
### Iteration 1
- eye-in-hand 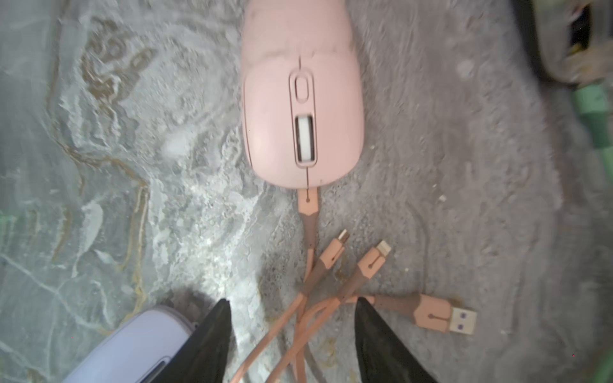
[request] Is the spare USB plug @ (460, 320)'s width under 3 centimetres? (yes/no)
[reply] yes

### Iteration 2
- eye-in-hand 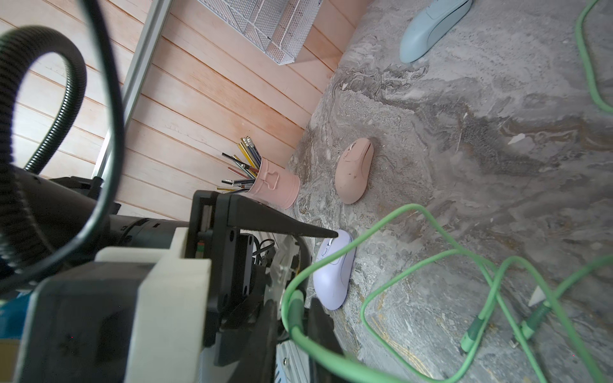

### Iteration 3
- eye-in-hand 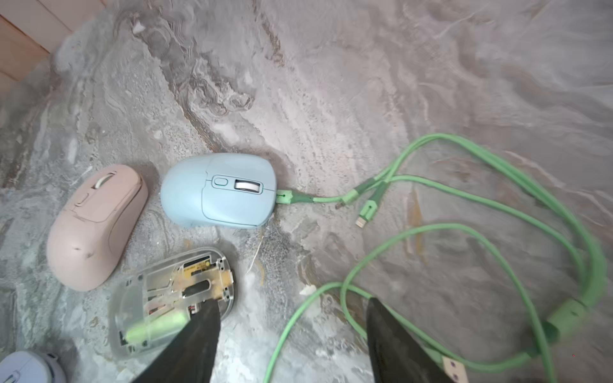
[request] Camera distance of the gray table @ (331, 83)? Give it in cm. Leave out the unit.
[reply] 21.4
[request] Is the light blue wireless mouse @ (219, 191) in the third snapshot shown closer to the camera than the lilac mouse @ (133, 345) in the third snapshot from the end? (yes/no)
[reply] no
